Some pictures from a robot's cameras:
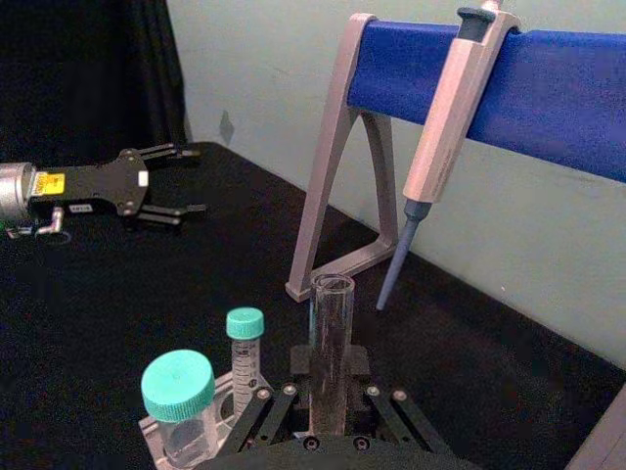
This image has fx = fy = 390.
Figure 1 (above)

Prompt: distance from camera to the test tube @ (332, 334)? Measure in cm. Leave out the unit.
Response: 13.9

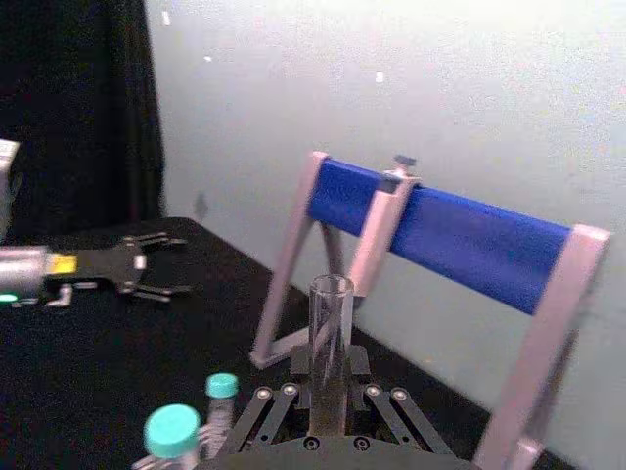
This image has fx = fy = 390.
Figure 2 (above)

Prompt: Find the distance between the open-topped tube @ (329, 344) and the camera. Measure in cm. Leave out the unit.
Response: 13.8

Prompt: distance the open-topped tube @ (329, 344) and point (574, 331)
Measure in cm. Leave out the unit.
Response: 24.3

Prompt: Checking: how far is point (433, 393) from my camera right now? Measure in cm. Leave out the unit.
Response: 48.2

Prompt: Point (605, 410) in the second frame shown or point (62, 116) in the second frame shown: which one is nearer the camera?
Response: point (605, 410) in the second frame shown

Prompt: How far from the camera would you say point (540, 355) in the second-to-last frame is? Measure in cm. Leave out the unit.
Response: 35.7

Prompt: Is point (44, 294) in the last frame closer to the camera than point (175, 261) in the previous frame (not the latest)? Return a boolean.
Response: True

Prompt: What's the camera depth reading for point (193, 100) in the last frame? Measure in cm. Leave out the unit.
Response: 83.6

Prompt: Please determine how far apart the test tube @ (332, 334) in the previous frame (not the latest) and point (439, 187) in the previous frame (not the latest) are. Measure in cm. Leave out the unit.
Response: 15.9

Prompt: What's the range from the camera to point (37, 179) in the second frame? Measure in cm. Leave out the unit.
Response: 87.9

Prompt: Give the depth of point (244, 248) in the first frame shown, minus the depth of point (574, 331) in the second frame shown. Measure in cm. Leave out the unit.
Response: 22.3

